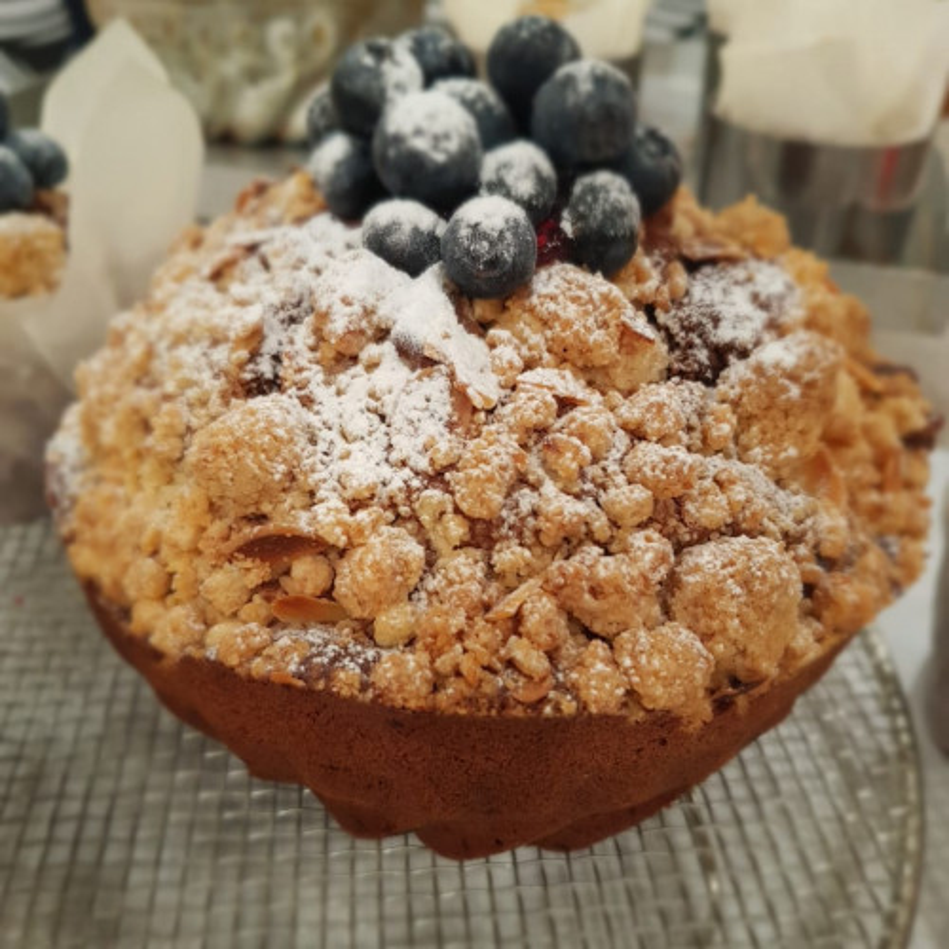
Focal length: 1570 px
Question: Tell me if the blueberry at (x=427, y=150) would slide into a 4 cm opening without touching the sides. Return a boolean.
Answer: True

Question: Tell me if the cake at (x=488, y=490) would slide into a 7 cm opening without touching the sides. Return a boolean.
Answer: False

